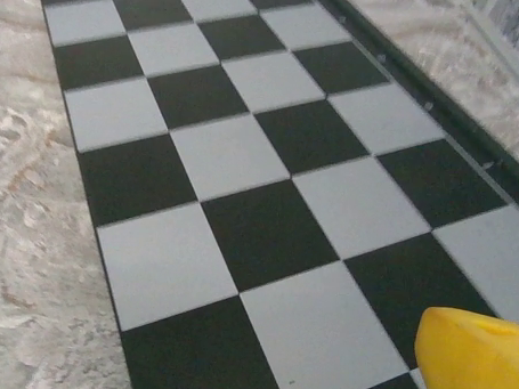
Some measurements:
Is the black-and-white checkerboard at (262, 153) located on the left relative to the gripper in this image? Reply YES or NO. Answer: NO.
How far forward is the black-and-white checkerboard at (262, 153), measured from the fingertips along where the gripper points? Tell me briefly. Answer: 10.8 cm.
